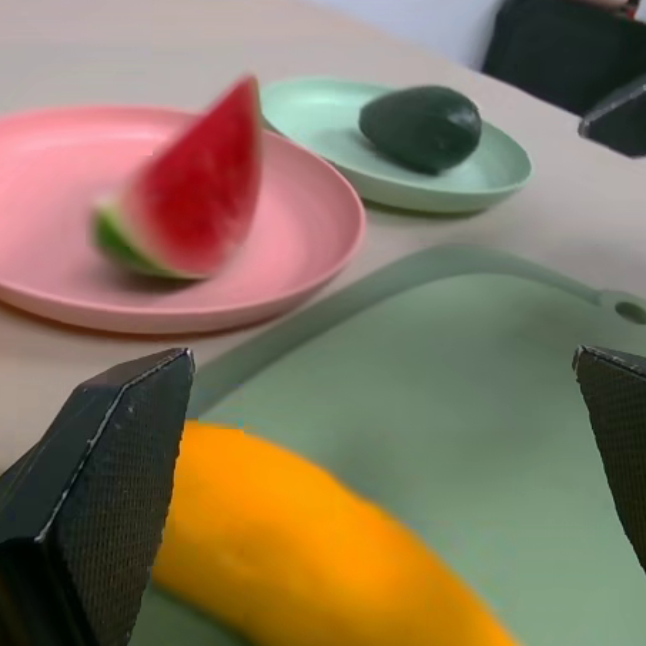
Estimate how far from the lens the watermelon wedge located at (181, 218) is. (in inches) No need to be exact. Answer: 9 in
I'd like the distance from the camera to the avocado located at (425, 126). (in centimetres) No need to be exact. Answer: 37 cm
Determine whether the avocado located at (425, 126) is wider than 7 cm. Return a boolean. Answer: False
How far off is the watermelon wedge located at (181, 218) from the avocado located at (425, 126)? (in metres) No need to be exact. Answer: 0.21 m
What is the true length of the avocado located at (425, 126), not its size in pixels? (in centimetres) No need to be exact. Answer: 8 cm
